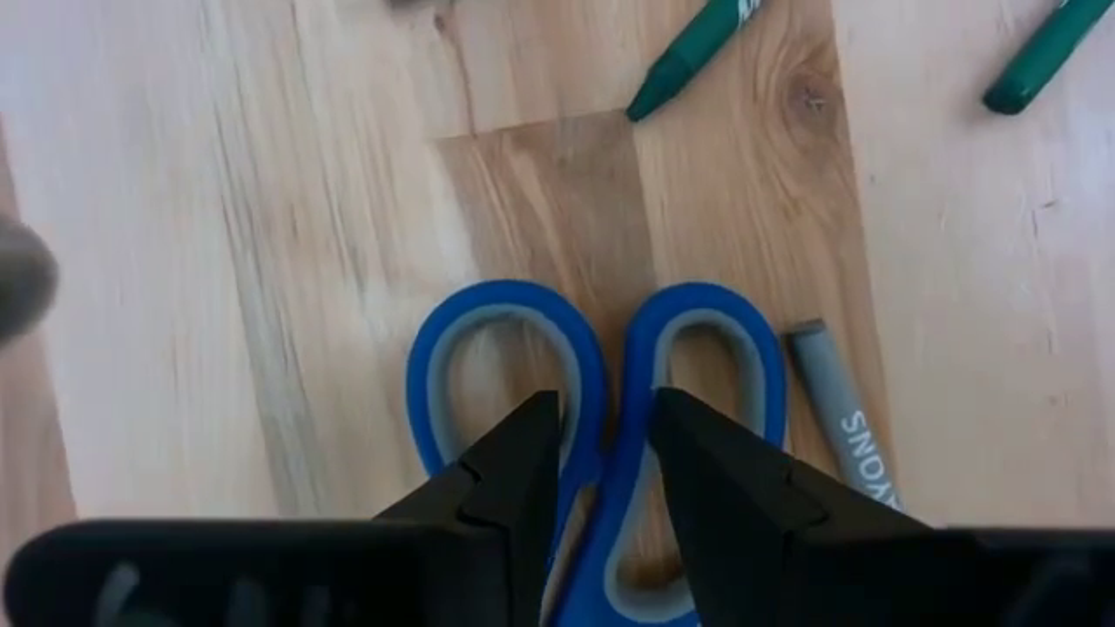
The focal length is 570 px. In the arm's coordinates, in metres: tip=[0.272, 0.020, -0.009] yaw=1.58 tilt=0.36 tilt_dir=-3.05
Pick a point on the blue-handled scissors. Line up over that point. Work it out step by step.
Blue-handled scissors: pixel (593, 368)
Going straight down, the gripper lands at: (613, 417)
Error right in the image ≈ -0.004 m
Error up in the image ≈ 0.010 m
Image right, in the arm's axes = (cos(yaw), sin(yaw)) = (cos(1.58), sin(1.58)) = (-0.009, 1.000)
Image up, in the arm's axes = (-sin(yaw), cos(yaw)) = (-1.000, -0.009)
Move = error right · image right + error up · image up = -0.004 · (-0.009, 1.000) + 0.010 · (-1.000, -0.009) = (-0.010, -0.004) m
Target = tip + move = (0.272, 0.020) + (-0.010, -0.004) = (0.262, 0.016) m
Length of the move = √((-0.010)² + (-0.004)²) = 0.011 m
Already lined up (within 0.02 m)? 0.011 < 0.02, so yes
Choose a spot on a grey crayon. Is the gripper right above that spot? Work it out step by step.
Grey crayon: pixel (837, 438)
Going straight down, the gripper lands at: (613, 417)
Error right in the image ≈ 0.044 m
Error up in the image ≈ -0.004 m
Image right, in the arm's axes = (cos(yaw), sin(yaw)) = (cos(1.58), sin(1.58)) = (-0.009, 1.000)
Image up, in the arm's axes = (-sin(yaw), cos(yaw)) = (-1.000, -0.009)
Move = error right · image right + error up · image up = 0.044 · (-0.009, 1.000) + (-0.004) · (-1.000, -0.009) = (0.004, 0.044) m
Target = tip + move = (0.272, 0.020) + (0.004, 0.044) = (0.276, 0.064) m
Length of the move = √(0.004² + 0.044²) = 0.044 m
Lined up (within 0.02 m)? 0.044 ≥ 0.02, so no
